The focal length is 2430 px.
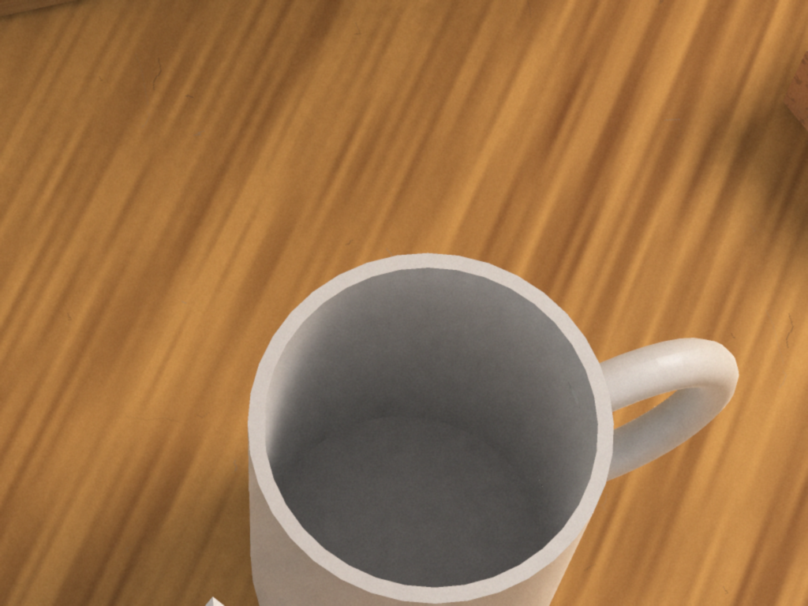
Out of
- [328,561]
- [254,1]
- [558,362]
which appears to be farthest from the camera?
[254,1]

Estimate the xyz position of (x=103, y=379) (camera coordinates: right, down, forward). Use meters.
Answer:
(-0.069, 0.018, 0.559)

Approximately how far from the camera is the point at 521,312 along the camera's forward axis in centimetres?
47.4

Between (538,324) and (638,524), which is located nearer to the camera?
(538,324)

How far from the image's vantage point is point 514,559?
0.545 metres

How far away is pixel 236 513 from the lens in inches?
21.64

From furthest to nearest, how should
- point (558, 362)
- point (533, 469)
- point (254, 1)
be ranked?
point (254, 1) → point (533, 469) → point (558, 362)

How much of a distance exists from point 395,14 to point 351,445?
11.2 cm

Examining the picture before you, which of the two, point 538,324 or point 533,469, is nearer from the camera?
point 538,324

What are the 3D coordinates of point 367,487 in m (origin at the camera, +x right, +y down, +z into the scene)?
(-0.008, 0.042, 0.549)

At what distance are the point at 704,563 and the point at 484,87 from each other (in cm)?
12.8

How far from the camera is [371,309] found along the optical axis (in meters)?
0.484

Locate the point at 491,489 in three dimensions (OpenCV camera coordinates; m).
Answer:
(0.020, 0.042, 0.551)

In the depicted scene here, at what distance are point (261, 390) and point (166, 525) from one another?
3.96 inches

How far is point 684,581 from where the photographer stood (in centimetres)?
55.0

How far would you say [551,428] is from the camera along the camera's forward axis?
506mm

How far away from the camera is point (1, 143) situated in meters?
0.578

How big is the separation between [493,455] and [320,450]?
0.129 feet

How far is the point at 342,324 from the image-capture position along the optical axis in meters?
0.484

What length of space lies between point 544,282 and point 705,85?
0.218ft

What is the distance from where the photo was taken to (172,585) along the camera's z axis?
0.543m

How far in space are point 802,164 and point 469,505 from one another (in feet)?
0.395
